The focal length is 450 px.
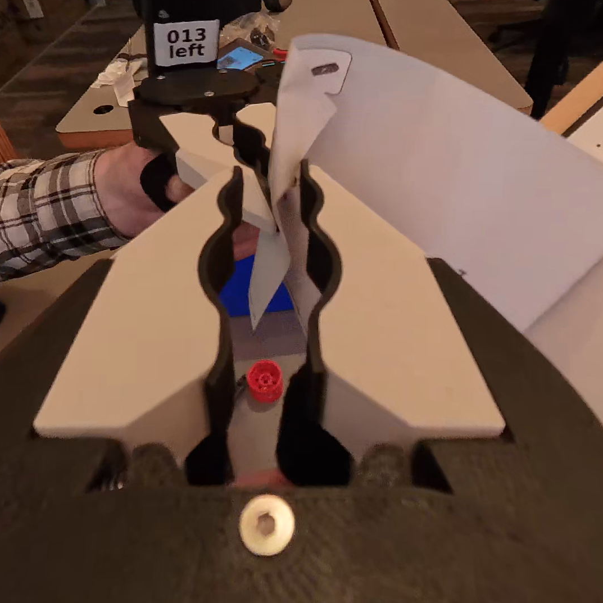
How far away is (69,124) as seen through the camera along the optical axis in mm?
684

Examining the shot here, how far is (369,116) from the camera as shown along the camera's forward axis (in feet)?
0.465

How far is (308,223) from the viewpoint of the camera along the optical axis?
0.416 feet

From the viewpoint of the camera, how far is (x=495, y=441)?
69mm

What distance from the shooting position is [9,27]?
271.4 centimetres

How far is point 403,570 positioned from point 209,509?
0.069ft

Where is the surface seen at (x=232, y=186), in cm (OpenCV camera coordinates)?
(-1.9, -3.2, 11.5)

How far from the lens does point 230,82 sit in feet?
0.819

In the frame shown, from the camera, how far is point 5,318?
1.562 ft

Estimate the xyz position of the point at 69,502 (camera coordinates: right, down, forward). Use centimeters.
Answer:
(-2.7, 2.2, 5.5)

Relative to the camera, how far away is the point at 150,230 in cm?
9.8

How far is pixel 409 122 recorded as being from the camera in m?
0.140

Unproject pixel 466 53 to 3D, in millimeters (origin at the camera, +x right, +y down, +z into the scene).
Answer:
(305, -470, 785)
